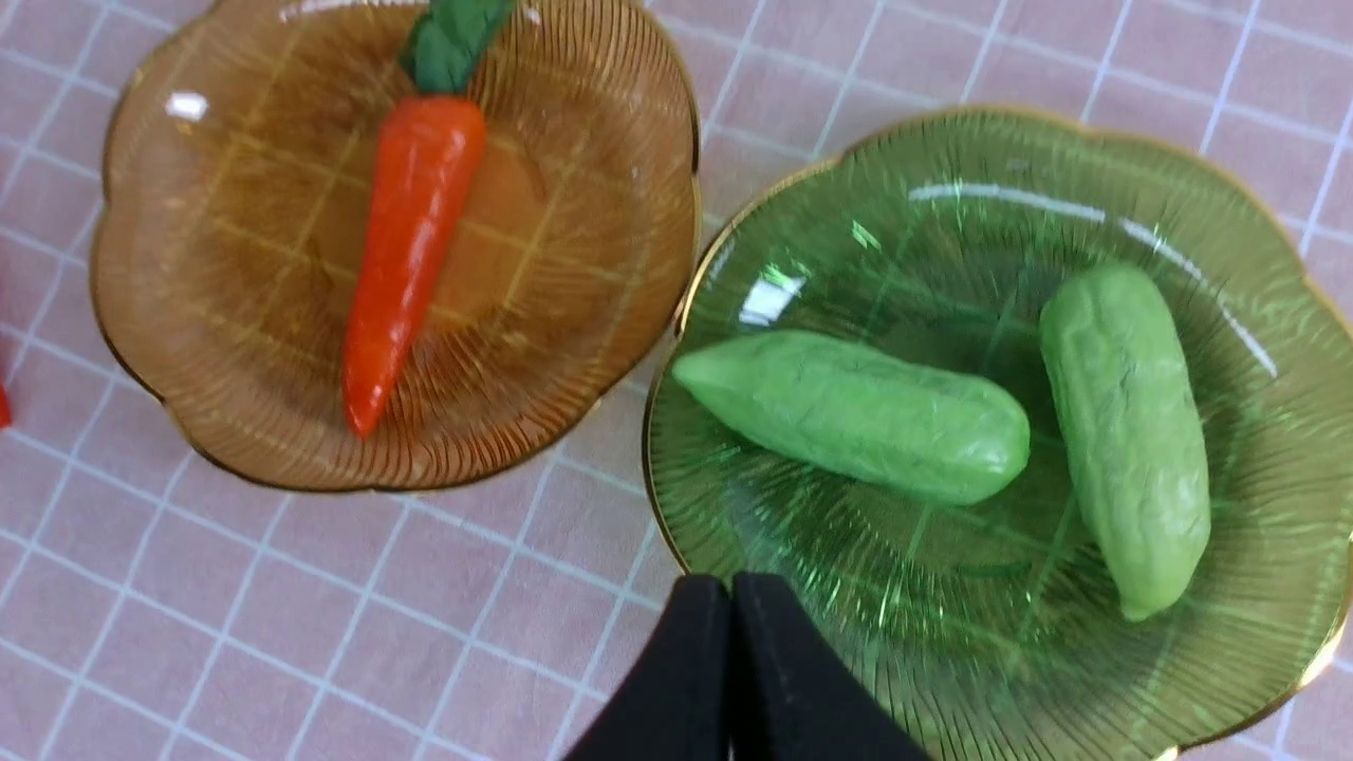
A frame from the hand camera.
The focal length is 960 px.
The longest visible dimension of the smooth light-green toy gourd at x=909, y=426 is 130 mm.
The depth at the smooth light-green toy gourd at x=909, y=426 is 334 mm.
The smooth light-green toy gourd at x=909, y=426 has a width of 47 mm.
